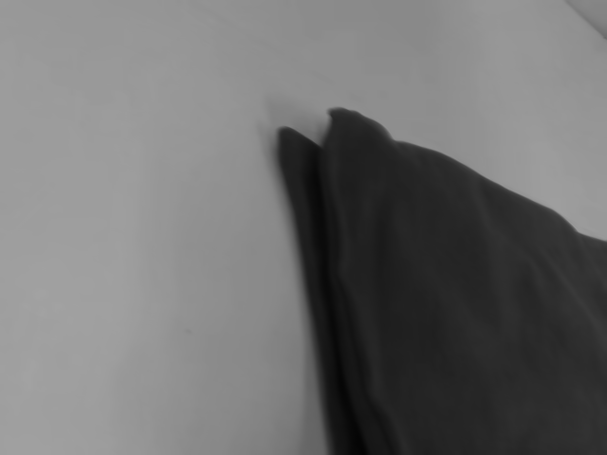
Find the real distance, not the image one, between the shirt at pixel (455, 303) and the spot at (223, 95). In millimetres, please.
144 mm
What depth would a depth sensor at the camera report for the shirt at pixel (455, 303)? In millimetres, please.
259 mm
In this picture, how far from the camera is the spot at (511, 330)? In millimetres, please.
273 mm
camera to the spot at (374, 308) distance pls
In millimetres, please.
234 mm
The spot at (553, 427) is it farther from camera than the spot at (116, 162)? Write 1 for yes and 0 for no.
1
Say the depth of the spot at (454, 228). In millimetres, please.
283 mm
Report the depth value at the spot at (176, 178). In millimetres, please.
228 mm
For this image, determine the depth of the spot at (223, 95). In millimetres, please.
273 mm
